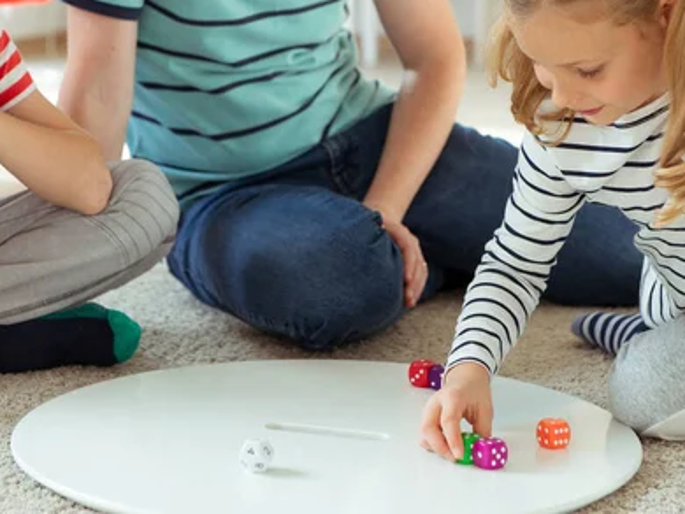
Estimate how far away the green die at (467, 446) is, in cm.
114.3
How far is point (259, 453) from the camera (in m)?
1.127
